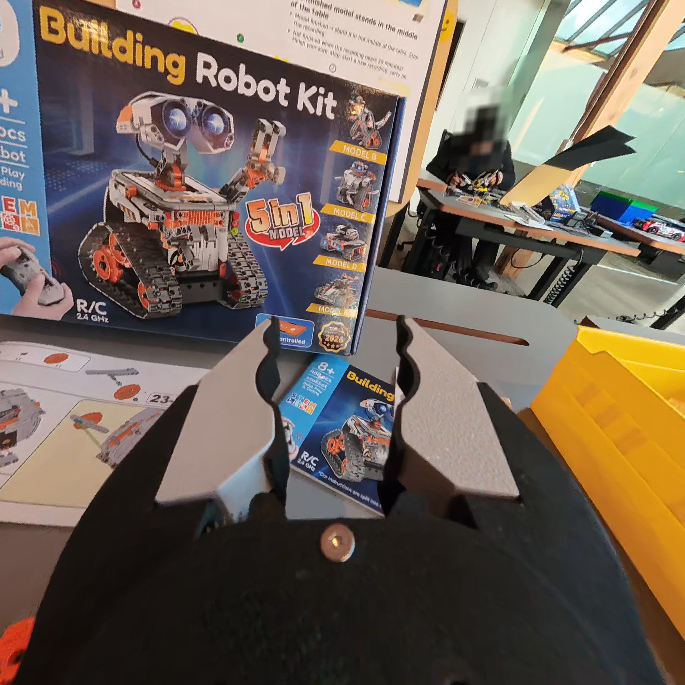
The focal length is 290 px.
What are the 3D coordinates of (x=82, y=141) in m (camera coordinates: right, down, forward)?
(-0.188, -0.145, 0.208)

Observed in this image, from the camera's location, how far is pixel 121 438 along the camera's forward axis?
0.647 ft

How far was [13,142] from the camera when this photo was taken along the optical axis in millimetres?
203

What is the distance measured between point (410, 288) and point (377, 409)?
0.284 metres

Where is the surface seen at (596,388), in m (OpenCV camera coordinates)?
(0.216, 0.039, 0.245)

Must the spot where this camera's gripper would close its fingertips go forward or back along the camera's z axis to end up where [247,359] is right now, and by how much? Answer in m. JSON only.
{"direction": "back", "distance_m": 0.051}

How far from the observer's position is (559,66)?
9.824 ft

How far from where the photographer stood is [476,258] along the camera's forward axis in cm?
206.6

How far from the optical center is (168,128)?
0.698 feet

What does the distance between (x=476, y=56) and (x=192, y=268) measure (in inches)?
187.16

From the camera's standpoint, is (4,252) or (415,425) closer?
(415,425)

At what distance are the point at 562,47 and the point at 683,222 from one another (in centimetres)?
235.3

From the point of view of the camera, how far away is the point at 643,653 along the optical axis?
0.136ft

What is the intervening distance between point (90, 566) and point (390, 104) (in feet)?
0.997

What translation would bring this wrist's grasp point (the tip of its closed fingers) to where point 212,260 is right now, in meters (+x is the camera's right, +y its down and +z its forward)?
(-0.107, -0.055, 0.088)

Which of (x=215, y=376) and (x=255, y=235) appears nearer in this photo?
(x=215, y=376)

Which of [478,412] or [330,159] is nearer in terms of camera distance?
[478,412]

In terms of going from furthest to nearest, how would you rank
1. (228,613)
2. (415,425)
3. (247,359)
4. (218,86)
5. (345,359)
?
(345,359), (218,86), (247,359), (415,425), (228,613)

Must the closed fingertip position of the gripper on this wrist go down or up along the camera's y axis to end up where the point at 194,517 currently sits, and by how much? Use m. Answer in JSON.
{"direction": "down", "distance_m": 0.048}

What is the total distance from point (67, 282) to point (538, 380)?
0.499 m

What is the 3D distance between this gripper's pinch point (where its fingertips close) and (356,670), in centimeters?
12.8

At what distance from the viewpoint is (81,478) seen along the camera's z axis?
174mm

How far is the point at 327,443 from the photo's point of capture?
0.227 meters

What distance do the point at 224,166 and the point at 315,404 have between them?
0.676 ft

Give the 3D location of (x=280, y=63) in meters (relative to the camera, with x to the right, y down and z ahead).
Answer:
(-0.046, -0.206, 0.213)

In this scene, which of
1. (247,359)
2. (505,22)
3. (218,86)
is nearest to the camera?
(247,359)

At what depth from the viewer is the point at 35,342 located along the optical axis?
24.4cm
